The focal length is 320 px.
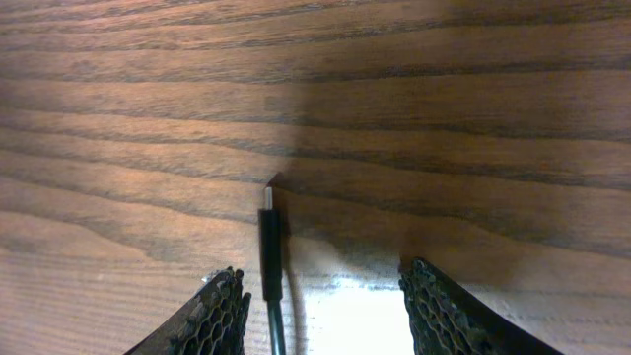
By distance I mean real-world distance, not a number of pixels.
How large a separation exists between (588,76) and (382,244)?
0.07 m

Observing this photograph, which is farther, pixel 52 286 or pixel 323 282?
pixel 52 286

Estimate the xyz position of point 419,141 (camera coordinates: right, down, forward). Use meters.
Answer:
(0.031, -0.010, 0.094)

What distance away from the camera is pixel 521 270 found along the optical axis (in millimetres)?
92

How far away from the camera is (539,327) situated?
9.3 cm

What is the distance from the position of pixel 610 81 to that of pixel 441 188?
1.90 inches

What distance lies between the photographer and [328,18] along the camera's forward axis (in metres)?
0.10

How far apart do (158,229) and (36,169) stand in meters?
0.07

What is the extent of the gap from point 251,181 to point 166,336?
5.8 cm

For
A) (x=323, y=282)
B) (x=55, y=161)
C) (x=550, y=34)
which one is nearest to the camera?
(x=550, y=34)

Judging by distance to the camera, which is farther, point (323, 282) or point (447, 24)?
point (323, 282)

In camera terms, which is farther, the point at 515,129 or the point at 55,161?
the point at 55,161

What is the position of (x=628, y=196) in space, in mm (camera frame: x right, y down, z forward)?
(82, 5, 82)

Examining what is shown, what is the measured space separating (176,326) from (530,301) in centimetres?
9.6

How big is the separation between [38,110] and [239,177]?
96mm

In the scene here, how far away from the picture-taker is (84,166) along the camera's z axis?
132 millimetres

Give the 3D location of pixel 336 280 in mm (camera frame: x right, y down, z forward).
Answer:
(8, 35, 108)

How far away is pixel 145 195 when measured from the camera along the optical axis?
0.411 ft

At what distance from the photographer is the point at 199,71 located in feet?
0.36

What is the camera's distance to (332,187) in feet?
0.34

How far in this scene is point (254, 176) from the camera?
11.0cm

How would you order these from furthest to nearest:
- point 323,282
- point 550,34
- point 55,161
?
point 55,161 → point 323,282 → point 550,34

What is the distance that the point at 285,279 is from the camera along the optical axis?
11.4 centimetres
